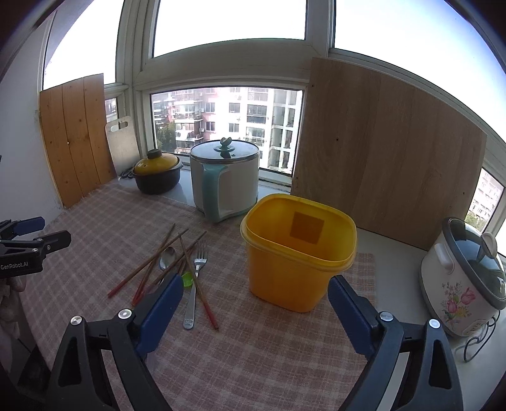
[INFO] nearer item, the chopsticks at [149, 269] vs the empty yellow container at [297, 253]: The empty yellow container
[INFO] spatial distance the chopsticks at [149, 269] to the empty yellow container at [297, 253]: 11.1 inches
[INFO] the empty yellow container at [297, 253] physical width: 4.9 inches
